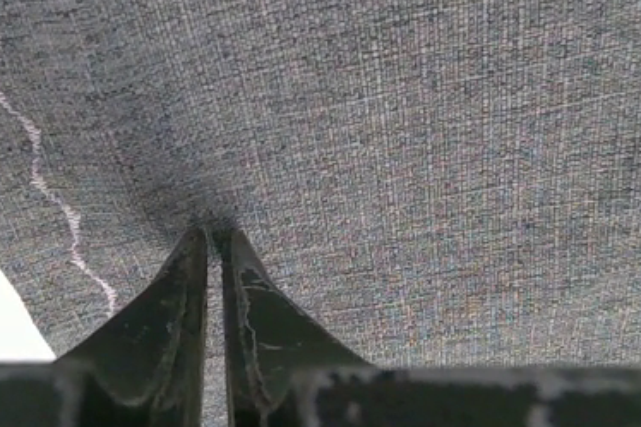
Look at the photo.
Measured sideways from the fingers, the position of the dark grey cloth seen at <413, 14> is 3.6 centimeters right.
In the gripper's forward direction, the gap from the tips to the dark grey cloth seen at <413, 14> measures 1.4 centimeters.
